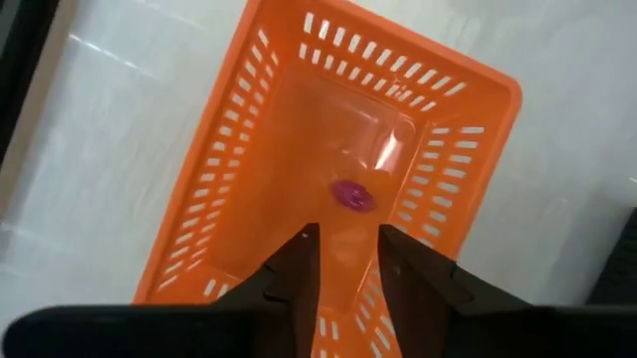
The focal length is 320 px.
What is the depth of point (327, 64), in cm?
16.5
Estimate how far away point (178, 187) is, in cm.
12.2
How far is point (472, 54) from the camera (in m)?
0.185
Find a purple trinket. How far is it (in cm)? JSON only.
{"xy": [350, 195], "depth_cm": 18.2}
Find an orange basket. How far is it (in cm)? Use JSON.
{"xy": [298, 179], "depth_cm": 18.1}
